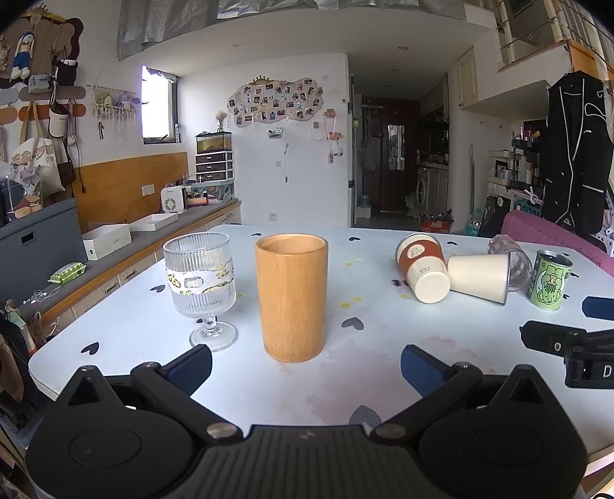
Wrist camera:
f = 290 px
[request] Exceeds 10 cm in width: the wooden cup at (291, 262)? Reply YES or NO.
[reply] NO.
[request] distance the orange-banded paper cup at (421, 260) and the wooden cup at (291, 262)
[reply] ~23.4 cm.
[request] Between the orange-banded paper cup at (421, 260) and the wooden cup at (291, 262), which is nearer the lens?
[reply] The wooden cup.
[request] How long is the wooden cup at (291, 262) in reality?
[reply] ~13.2 cm.
